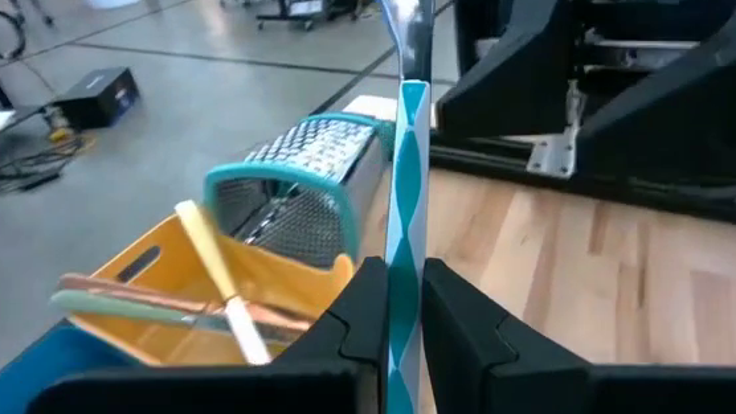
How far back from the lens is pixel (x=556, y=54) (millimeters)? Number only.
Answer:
157
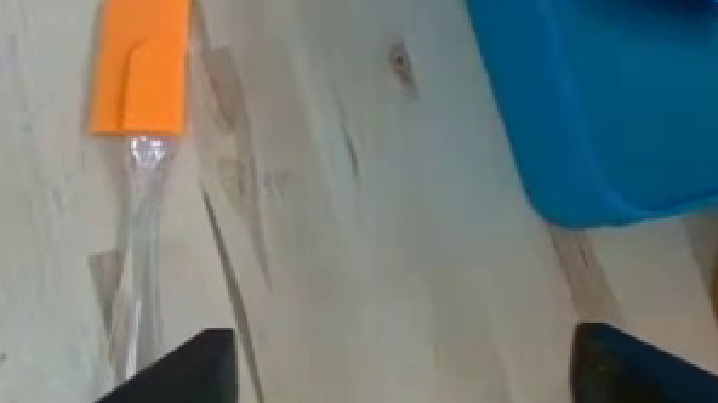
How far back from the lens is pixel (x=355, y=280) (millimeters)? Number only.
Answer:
283
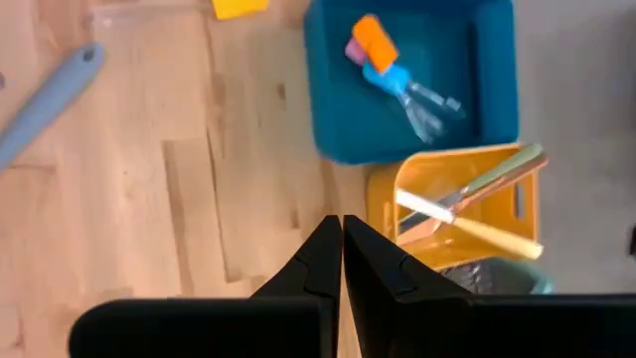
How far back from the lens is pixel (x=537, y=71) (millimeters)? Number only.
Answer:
1759
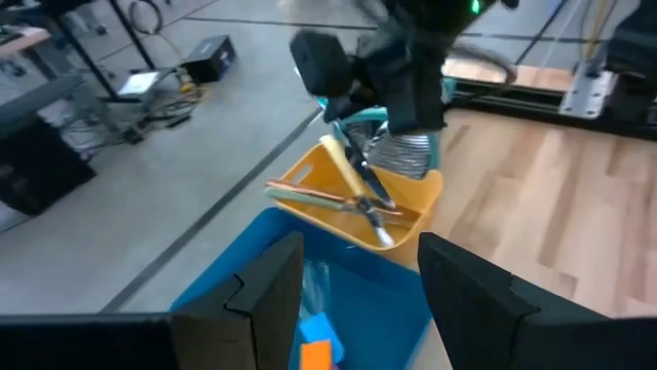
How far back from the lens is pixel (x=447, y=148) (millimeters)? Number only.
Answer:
565
